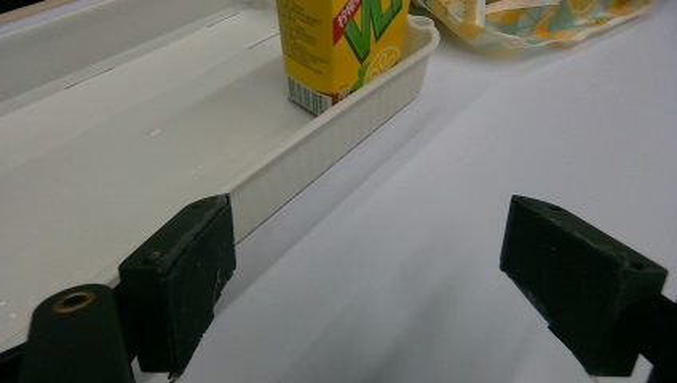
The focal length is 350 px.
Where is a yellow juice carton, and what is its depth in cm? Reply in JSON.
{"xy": [342, 35], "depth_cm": 17.8}
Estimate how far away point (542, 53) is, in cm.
27.3
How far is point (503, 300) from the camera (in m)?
0.151
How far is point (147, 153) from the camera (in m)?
0.204
